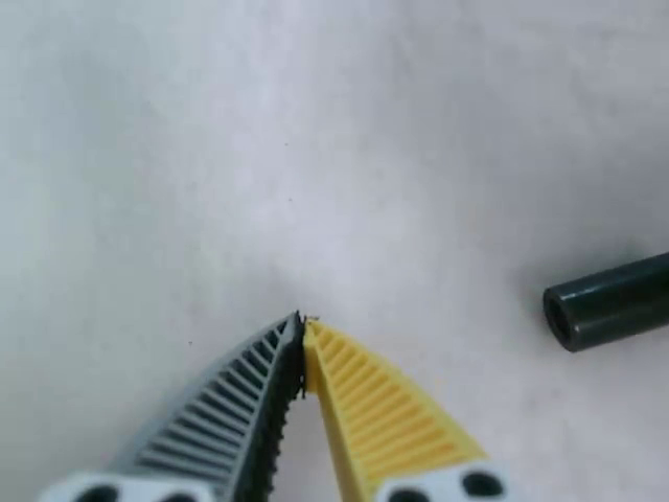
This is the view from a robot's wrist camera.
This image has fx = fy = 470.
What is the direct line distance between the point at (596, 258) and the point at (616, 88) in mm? About 54 mm apart.
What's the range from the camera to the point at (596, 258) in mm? 144 mm.
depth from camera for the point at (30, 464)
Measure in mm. Looks like 166 mm.
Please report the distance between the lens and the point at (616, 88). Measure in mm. Somewhere near 149 mm.
